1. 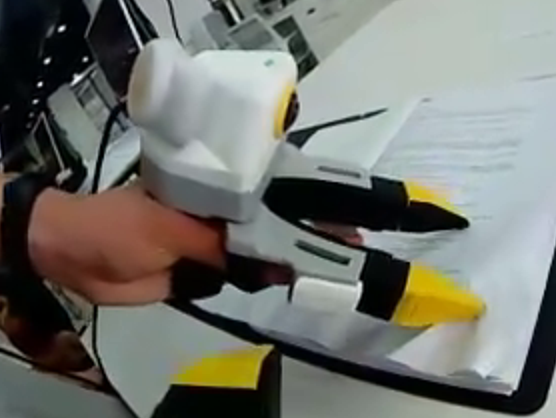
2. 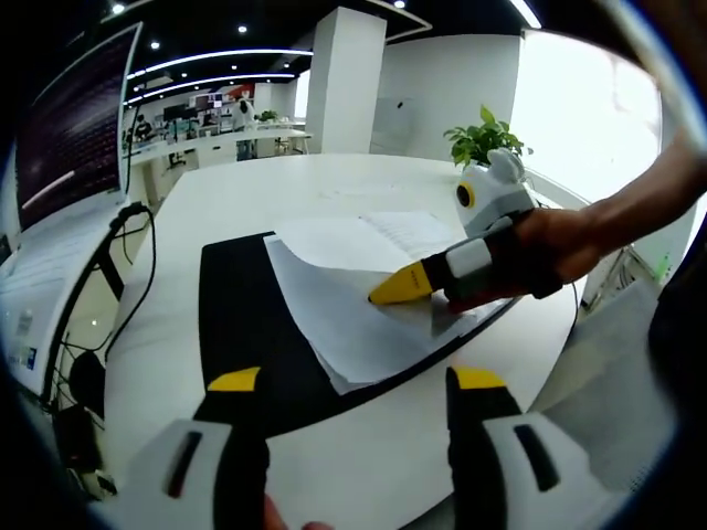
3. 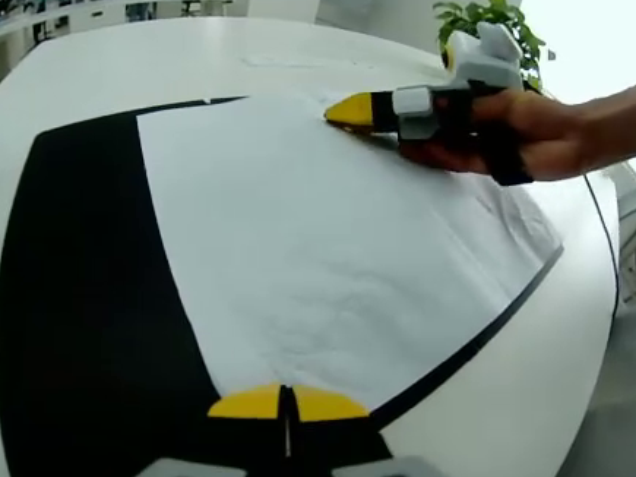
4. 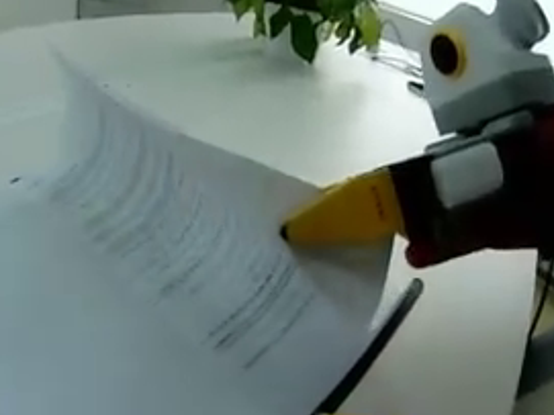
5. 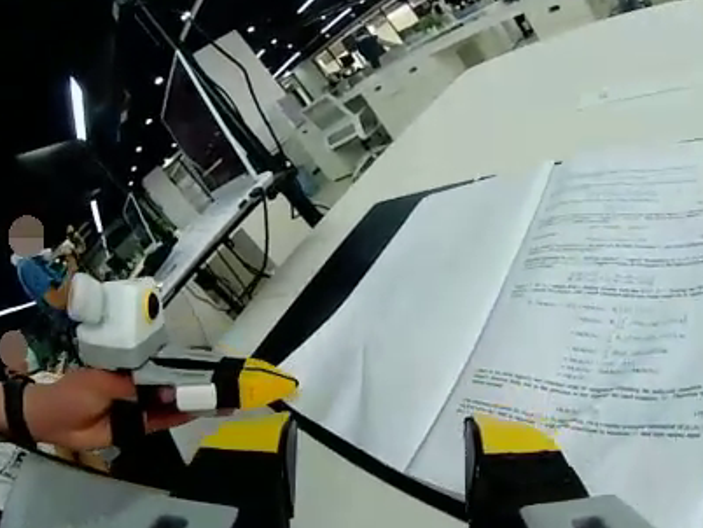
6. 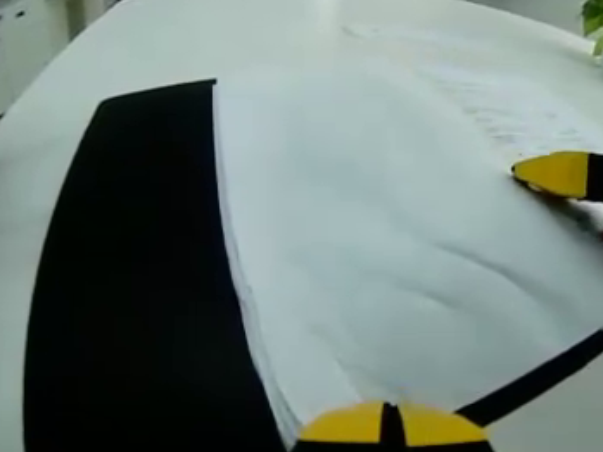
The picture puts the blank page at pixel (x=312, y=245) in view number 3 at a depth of 17.8 centimeters.
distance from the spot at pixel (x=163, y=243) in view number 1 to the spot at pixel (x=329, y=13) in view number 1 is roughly 286.2 centimeters
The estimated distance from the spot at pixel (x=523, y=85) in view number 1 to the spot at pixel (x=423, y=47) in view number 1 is 31.5 centimeters.
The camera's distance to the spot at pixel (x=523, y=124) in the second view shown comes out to 165.6 centimeters.
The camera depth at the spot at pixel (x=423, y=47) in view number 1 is 62.0 centimeters.
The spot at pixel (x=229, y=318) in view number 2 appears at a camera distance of 23.1 centimeters.
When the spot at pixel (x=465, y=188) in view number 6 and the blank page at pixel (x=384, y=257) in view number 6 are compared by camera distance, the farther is the spot at pixel (x=465, y=188) in view number 6.
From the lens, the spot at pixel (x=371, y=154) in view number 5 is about 330.4 centimeters away.
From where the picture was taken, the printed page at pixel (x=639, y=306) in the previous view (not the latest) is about 15.4 centimeters away.
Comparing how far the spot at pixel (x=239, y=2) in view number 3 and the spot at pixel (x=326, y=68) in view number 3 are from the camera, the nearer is the spot at pixel (x=326, y=68) in view number 3.
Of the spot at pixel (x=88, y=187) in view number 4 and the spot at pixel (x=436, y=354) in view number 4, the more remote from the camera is the spot at pixel (x=88, y=187) in view number 4.
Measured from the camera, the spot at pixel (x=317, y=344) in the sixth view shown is 13.5 centimeters away.
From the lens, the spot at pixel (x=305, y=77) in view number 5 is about 495.6 centimeters away.
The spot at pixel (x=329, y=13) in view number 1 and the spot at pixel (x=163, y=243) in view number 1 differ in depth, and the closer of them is the spot at pixel (x=163, y=243) in view number 1.
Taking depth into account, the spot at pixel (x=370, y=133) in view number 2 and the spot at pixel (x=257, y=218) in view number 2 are 298.2 centimeters apart.
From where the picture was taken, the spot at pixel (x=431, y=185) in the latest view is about 20.1 centimeters away.
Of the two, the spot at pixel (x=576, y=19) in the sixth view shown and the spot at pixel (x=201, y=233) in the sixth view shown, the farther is the spot at pixel (x=576, y=19) in the sixth view shown.
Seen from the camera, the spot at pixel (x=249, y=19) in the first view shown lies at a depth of 323.0 centimeters.
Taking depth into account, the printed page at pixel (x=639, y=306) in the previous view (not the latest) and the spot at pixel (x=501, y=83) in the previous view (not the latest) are 68.2 centimeters apart.
